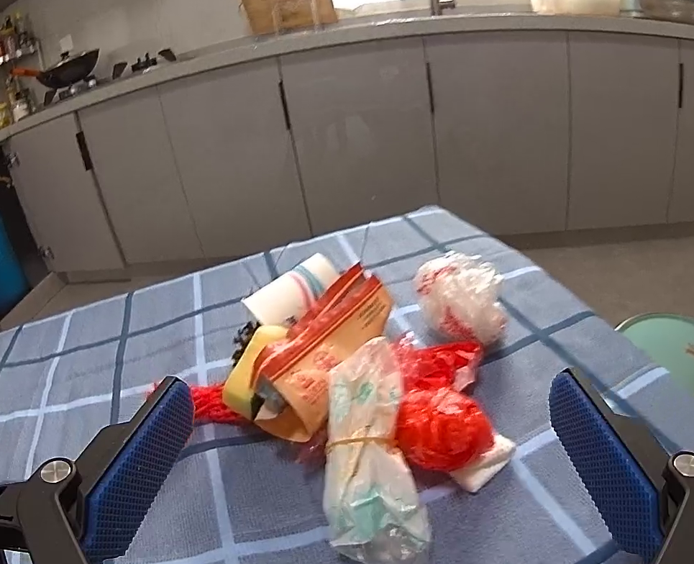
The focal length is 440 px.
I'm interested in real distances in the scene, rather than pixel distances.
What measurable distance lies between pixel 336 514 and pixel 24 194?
1.970 meters

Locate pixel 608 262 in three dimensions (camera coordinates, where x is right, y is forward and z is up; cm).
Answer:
(85.4, 127.6, 5.1)

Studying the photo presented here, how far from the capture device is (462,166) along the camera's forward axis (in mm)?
1283

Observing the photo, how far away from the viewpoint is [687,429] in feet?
0.851

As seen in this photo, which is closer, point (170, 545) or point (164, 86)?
point (170, 545)

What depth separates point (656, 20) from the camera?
0.965 meters

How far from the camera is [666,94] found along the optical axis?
103.1 centimetres

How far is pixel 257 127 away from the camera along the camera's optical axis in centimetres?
129.5

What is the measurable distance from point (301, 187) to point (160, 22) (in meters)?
1.121

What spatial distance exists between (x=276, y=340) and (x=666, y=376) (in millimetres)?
335

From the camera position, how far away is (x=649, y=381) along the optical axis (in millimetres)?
310

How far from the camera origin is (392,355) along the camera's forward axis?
12.02 inches

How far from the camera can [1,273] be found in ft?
4.845

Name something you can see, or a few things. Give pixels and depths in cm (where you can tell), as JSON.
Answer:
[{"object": "white-and-red balled bag", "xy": [459, 298], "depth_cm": 38.1}, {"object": "red crumpled bag", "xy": [445, 428], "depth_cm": 27.0}, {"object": "yellow sponge", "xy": [242, 374], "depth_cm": 32.0}, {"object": "clear plastic bag", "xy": [373, 471]}, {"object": "orange snack packet", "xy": [330, 349], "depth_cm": 33.5}, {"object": "white cup", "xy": [294, 288], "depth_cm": 40.9}]

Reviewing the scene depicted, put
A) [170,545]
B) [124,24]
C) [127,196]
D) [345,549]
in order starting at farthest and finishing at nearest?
[124,24] → [127,196] → [170,545] → [345,549]

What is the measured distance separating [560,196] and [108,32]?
2.071m

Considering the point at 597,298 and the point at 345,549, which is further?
the point at 597,298

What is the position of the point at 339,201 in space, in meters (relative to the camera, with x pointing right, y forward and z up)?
(-0.026, 1.399, 0.254)
